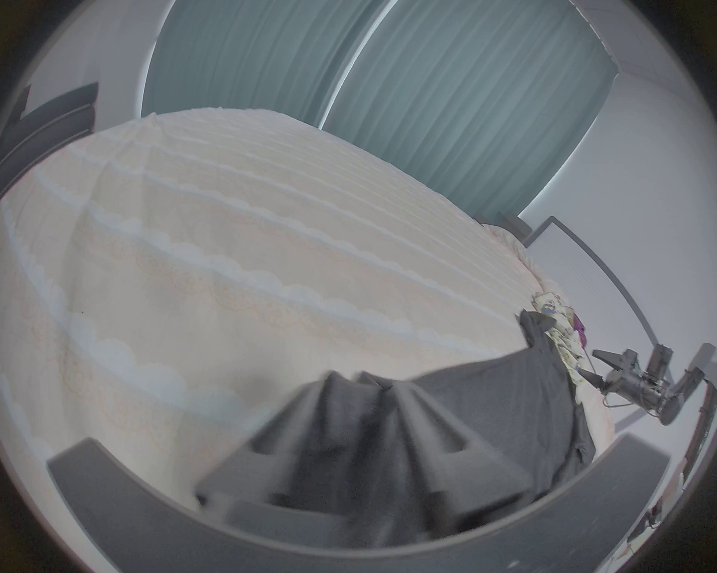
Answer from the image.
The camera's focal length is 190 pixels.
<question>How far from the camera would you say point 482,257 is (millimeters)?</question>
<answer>493 millimeters</answer>
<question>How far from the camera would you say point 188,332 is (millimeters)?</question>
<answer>79 millimeters</answer>
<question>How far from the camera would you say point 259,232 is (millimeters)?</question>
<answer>149 millimeters</answer>
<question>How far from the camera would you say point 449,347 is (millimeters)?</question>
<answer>168 millimeters</answer>
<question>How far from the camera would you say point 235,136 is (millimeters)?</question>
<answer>280 millimeters</answer>
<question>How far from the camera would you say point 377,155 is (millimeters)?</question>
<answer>1151 millimeters</answer>
